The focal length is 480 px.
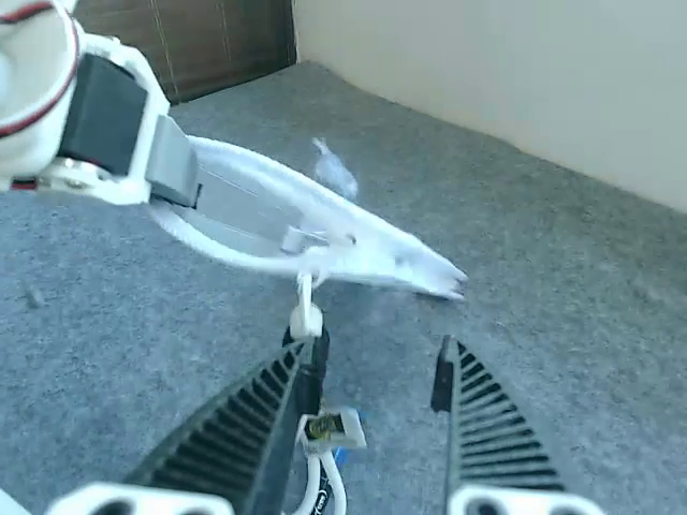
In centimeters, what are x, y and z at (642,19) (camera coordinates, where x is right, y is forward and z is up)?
(23.5, 39.7, 19.6)

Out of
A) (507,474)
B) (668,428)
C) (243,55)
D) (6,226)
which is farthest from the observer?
(243,55)

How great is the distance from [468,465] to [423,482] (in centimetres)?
19.3

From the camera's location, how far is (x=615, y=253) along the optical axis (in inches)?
15.91

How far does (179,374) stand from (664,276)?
1.209 ft

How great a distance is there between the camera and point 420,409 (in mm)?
289

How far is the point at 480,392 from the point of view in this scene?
3.99 inches

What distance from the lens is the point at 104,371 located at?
0.313 metres

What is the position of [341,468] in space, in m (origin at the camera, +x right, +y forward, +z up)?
(-0.008, 0.264, -0.114)

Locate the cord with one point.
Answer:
(321, 435)

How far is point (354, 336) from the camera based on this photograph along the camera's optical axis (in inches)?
13.14

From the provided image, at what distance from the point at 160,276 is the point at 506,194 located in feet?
1.053

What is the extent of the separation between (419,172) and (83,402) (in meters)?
0.357

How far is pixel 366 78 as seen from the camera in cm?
66.5

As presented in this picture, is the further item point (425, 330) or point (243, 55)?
point (243, 55)

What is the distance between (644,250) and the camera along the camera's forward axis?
40.7cm

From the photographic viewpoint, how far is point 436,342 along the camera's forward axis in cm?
32.8

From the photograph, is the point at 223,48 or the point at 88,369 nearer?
the point at 88,369
